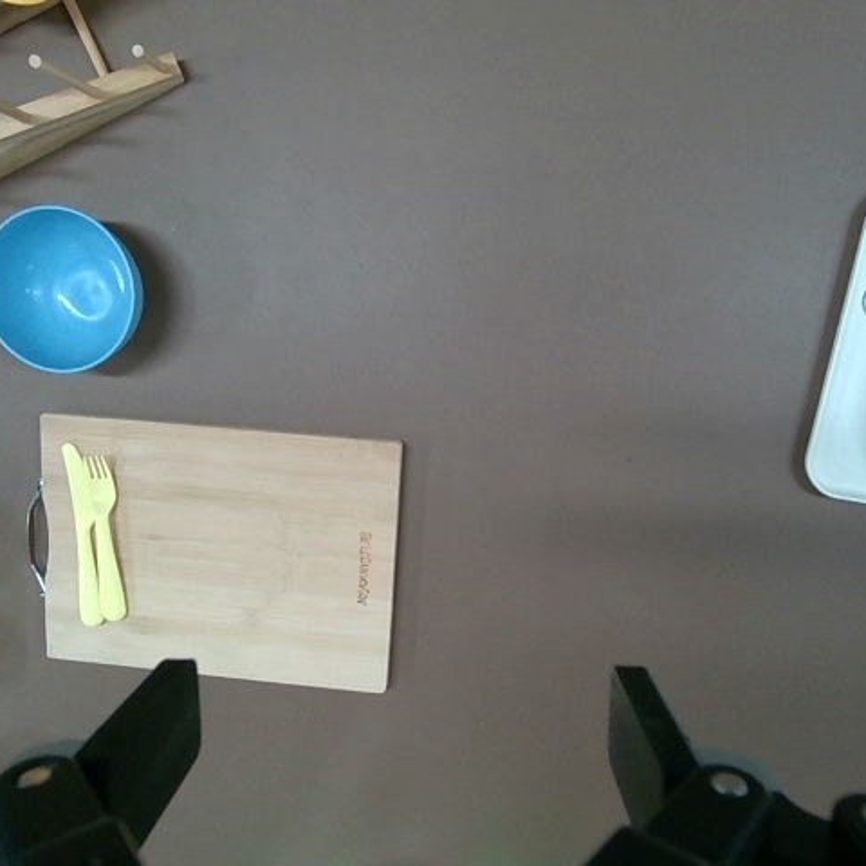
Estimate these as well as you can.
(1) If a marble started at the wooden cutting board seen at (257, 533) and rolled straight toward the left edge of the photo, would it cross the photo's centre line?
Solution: no
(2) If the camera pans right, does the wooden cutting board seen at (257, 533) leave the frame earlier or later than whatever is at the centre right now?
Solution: earlier
